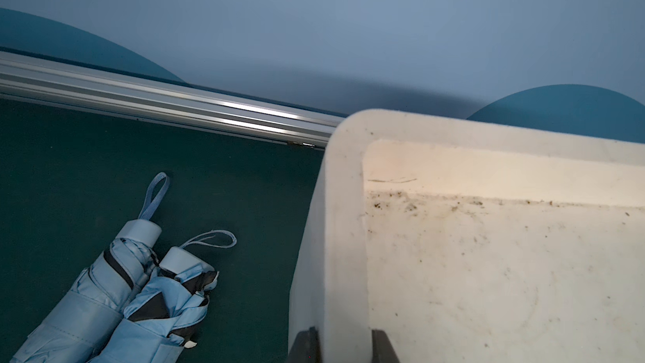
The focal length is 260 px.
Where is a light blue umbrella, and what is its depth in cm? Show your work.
Pixel: (73, 332)
Edges: (77, 277), (121, 312)
Apparent size = sqrt((121 - 77)**2 + (312 - 277)**2) = 56 px
True size ~ 5.3 cm
Distance = focal length * true size / apparent size = 260 * 5.3 / 56 = 24.6 cm
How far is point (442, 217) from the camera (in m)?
0.14
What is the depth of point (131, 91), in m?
0.32
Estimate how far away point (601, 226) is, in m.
0.16
